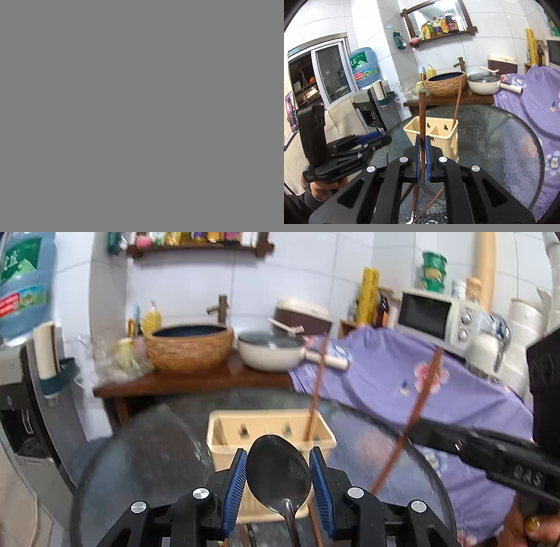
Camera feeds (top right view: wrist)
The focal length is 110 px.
The camera is separated from the brown wooden chopstick at [422, 110] by 0.102 m.
In the real scene, the point at [465, 96] and the brown wooden chopstick at [422, 110] are separated by 0.740 m, point to point.
From the lens, the point at [334, 72] is about 0.860 m away.
Comparing the point at [364, 148] and the point at [465, 96], the smaller distance from the camera belongs to the point at [364, 148].
The point at [348, 77] and the point at [454, 174] are 1.321 m apart.
